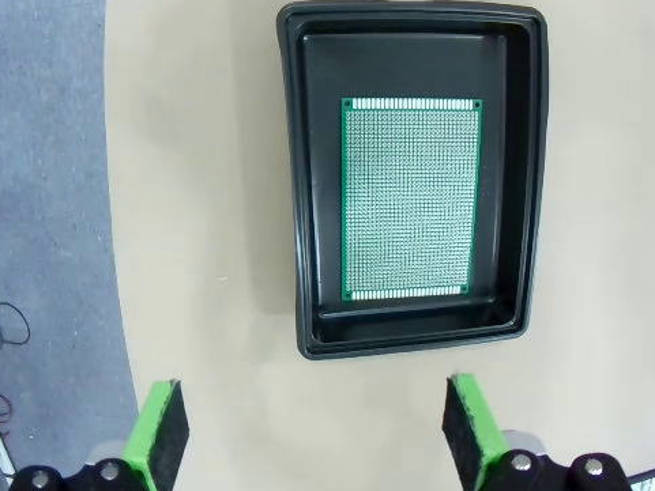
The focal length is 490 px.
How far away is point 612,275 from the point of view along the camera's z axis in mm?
310

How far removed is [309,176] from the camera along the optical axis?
0.811 ft

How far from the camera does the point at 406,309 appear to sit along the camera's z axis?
0.299 metres

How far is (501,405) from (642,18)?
291 mm

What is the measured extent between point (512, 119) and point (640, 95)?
0.349ft

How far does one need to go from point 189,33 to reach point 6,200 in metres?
1.162

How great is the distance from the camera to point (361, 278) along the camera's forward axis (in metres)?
0.290

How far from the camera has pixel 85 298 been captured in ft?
3.996

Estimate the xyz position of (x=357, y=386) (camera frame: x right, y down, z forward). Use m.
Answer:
(0.020, 0.095, 0.321)

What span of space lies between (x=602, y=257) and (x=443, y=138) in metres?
0.149

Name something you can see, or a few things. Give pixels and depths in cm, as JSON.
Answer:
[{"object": "pale green BCB", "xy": [410, 197], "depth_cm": 27.5}]

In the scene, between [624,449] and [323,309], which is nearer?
[323,309]

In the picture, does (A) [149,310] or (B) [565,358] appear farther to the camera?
(B) [565,358]

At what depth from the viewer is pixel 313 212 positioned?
26.1cm

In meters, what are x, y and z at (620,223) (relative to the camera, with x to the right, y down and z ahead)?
(0.201, -0.014, 0.295)

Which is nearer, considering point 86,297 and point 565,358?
point 565,358

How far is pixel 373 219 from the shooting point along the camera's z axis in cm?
27.8

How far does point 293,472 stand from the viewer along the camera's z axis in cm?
34.6
